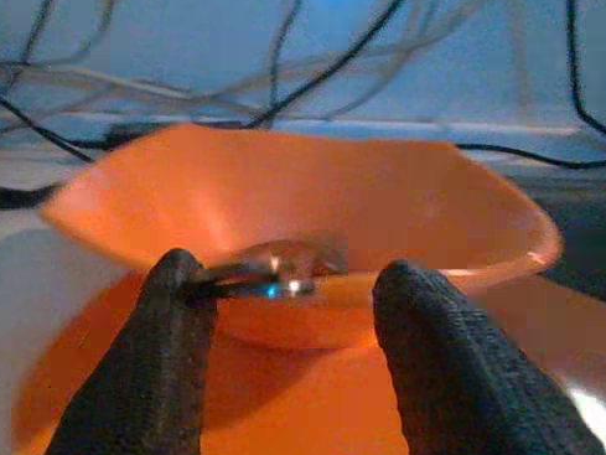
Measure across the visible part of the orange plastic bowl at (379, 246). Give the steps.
True size ≈ 15.9 cm
Edge pixels: (54, 224), (557, 258)
Size in pixels = √((557 − 54)² + (258 − 224)²) = 504 px
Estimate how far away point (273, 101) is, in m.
0.489
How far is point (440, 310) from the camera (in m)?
0.075
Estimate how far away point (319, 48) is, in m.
0.472
